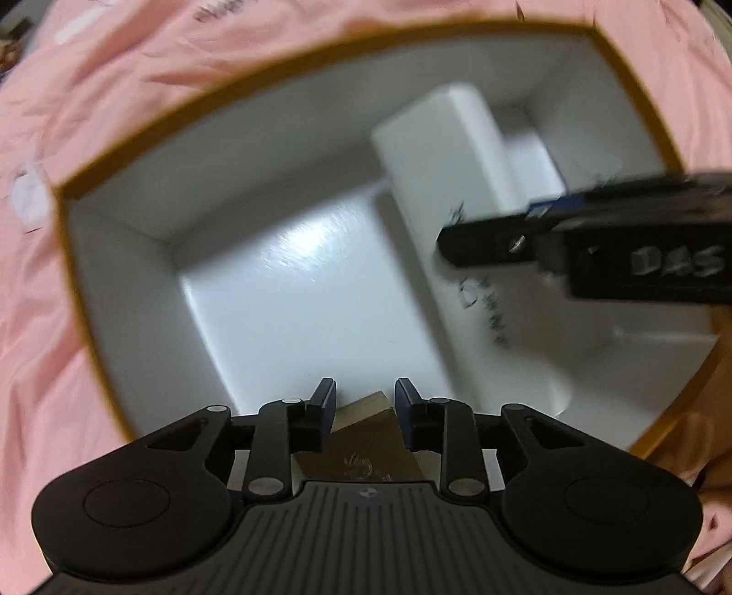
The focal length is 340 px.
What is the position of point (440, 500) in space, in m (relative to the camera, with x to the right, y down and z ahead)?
(0.014, 0.038, 0.057)

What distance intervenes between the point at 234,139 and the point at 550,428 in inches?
6.59

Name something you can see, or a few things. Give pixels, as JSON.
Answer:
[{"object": "small gold square box", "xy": [366, 452]}, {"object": "white case", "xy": [452, 183]}]

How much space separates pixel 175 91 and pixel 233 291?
6.83 inches

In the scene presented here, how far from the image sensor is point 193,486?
0.055m

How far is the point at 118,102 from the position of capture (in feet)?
0.580

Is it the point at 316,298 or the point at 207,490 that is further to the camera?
the point at 316,298

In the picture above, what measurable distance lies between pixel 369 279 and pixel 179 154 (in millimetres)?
128

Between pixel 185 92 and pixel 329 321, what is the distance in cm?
20.8

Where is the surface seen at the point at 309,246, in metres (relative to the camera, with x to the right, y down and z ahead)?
(-0.035, -0.035, 0.201)

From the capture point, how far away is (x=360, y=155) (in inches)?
8.22

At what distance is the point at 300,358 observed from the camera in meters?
0.197

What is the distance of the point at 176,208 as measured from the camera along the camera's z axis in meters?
0.162

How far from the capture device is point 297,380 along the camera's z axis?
0.645 feet

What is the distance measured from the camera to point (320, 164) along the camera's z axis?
0.668ft

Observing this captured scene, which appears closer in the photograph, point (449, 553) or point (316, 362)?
point (449, 553)

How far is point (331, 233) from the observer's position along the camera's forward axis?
0.666ft

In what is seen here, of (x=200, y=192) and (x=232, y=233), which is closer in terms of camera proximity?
(x=200, y=192)
